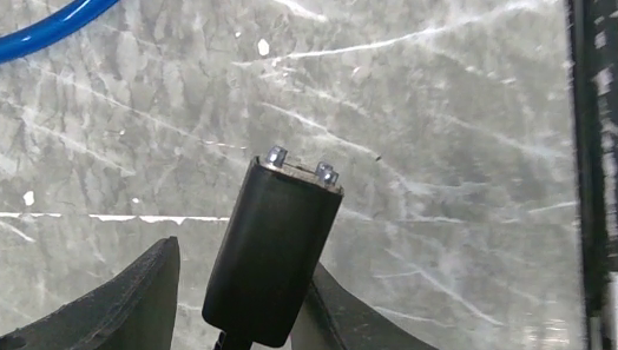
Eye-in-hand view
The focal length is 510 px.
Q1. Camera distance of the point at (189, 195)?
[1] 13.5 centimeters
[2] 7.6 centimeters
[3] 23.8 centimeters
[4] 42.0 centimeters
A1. 3

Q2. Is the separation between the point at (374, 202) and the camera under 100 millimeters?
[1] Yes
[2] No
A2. 2

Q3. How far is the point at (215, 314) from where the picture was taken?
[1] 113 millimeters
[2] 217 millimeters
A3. 1

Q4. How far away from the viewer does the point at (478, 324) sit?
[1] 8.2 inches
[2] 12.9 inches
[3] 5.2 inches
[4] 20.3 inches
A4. 1

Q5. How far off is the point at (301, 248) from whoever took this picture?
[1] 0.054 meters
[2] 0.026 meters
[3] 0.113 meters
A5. 3

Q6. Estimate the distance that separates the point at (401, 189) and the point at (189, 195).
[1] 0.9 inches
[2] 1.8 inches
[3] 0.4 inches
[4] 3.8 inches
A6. 4

